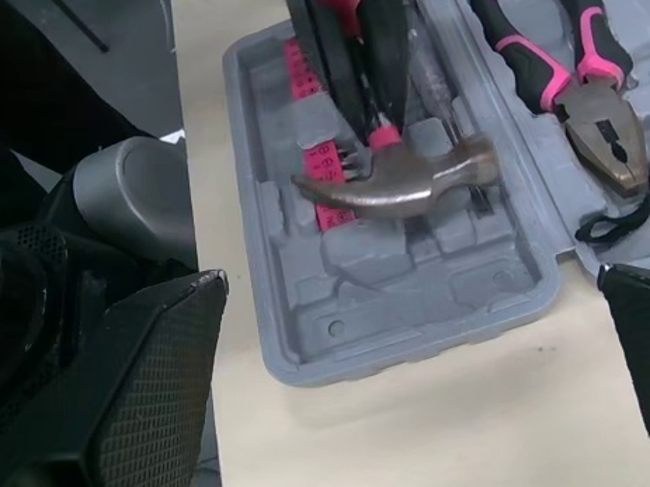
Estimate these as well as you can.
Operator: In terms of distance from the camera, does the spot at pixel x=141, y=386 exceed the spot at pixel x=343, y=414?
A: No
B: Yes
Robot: A
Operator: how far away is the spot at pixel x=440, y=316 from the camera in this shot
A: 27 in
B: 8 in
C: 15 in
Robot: B
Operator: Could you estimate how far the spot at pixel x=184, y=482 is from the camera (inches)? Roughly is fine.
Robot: 3 in
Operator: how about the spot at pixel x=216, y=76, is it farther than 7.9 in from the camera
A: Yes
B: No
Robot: A
